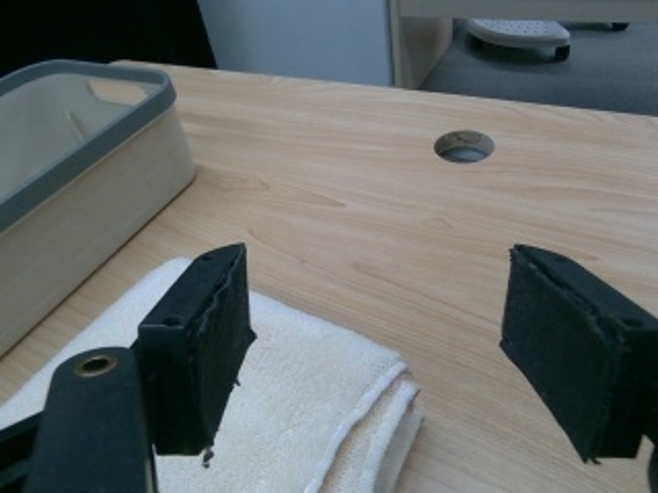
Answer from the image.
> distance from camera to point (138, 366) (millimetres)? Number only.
66
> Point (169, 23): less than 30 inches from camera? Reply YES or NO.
NO
